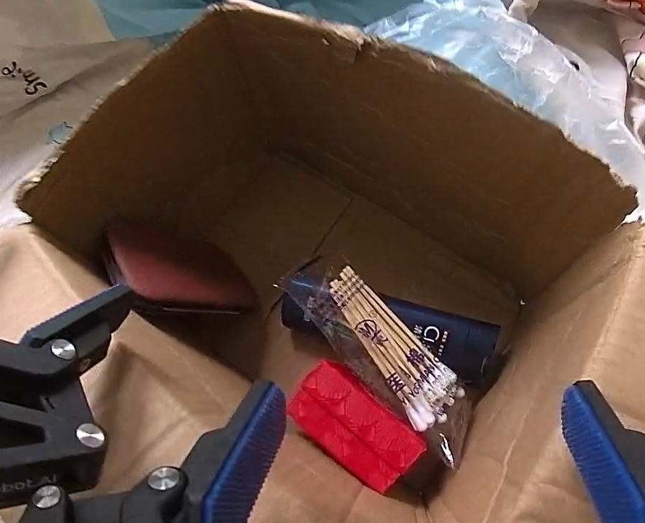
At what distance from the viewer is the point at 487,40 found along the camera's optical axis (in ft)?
1.012

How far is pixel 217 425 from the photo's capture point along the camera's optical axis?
5.78 inches

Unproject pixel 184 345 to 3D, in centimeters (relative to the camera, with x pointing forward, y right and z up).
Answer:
(23.6, -7.8, -4.5)

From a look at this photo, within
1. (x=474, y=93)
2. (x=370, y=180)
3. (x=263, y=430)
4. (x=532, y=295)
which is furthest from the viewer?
(x=370, y=180)

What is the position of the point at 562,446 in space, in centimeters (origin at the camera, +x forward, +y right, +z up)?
(11.8, 7.4, -6.0)

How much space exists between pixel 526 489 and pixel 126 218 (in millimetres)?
251

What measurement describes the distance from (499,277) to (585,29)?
0.313m

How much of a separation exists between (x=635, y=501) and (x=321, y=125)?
26.0 centimetres

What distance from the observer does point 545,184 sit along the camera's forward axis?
18.2 centimetres

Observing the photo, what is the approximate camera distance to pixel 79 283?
18.2 centimetres

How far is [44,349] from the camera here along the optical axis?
0.341 feet

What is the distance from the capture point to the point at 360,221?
0.322 metres

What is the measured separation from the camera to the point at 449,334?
0.825 feet

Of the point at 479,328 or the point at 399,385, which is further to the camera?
the point at 479,328

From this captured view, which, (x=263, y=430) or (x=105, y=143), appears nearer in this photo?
(x=263, y=430)

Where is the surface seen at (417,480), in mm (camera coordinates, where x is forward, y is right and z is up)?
(228, 50, -125)

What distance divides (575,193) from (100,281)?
0.236 m

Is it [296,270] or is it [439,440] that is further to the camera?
[296,270]

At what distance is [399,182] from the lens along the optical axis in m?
0.275

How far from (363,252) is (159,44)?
0.337 metres

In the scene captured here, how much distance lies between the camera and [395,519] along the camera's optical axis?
0.164 metres

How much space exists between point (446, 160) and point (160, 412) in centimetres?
17.9

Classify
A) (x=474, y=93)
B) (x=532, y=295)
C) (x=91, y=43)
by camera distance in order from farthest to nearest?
(x=91, y=43), (x=532, y=295), (x=474, y=93)
